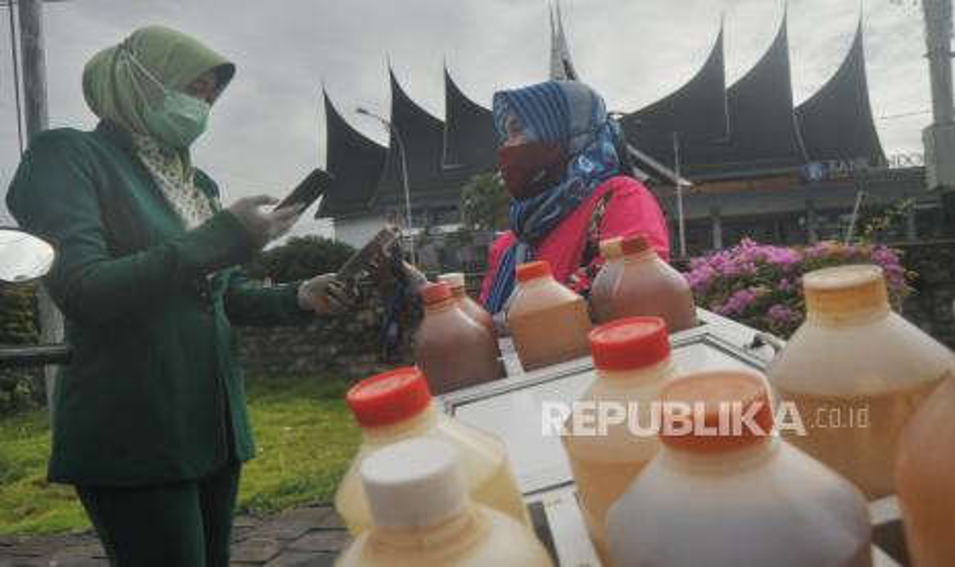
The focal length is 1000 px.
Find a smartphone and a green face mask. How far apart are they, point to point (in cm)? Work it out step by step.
Smartphone: pixel (368, 253), depth ≈ 152.1 cm
Green face mask: pixel (175, 116), depth ≈ 169.7 cm
Difference across the image ≈ 41.9 cm
Depth difference = 169.7 − 152.1 = 17.6 cm
Distance = √(difference across the image² + depth difference²) = √(41.9² + 17.6²) = 45.4 cm
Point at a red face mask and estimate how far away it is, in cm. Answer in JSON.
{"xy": [530, 167], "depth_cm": 199.7}
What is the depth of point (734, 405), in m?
0.762
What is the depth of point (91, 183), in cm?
151.8
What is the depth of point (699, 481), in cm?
76.7
